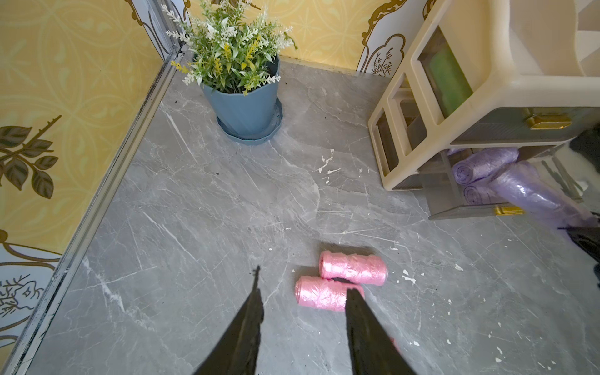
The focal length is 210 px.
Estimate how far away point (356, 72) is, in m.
0.546
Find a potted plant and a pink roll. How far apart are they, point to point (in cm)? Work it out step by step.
Potted plant: pixel (234, 64), depth: about 28.5 cm
Pink roll: pixel (359, 268), depth: about 32.1 cm
Difference in the image plane: about 32.8 cm
Depth difference = 32.1 - 28.5 = 3.6 cm
Straight-line distance = sqrt(difference in the image plane^2 + depth difference^2) = sqrt(32.8^2 + 3.6^2) = 33.0 cm
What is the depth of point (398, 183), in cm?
37.7
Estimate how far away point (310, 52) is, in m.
0.531
